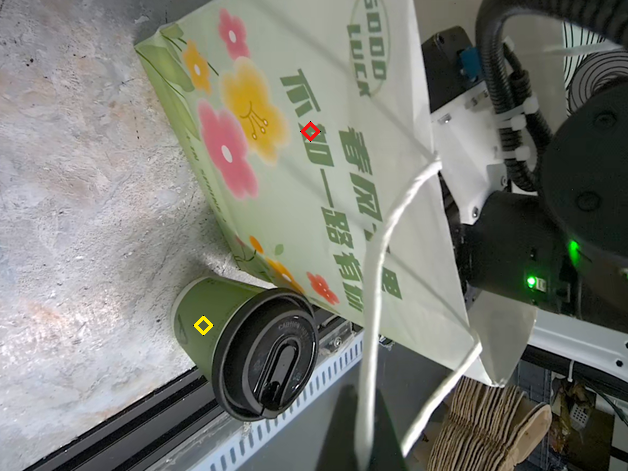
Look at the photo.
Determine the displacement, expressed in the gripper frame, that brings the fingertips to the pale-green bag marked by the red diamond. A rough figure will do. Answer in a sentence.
Reaching the pale-green bag marked by the red diamond means the fingers travel 21 millimeters left, 35 millimeters up and 101 millimeters forward.

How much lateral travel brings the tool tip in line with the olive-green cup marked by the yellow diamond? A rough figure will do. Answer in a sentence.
I need to move sideways to line up with the olive-green cup marked by the yellow diamond, and the move is 113 millimeters left.

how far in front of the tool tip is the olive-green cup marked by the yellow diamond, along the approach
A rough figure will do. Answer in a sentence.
Along where the gripper points, the separation between its tips and the olive-green cup marked by the yellow diamond is 137 millimeters.

